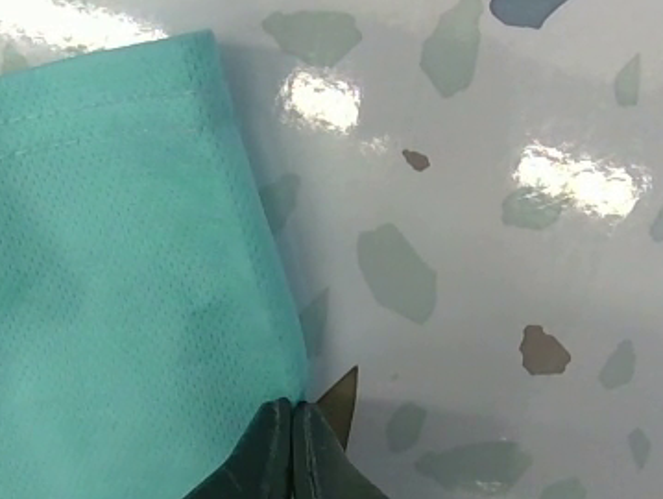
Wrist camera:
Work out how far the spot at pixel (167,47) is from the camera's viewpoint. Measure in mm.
about 134mm
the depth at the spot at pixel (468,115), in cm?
about 13.5cm
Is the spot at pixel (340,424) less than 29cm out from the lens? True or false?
true
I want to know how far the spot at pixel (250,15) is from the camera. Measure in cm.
about 13.7cm
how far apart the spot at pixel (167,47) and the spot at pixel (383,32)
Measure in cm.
about 3.9cm
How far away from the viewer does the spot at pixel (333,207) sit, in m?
about 0.141m
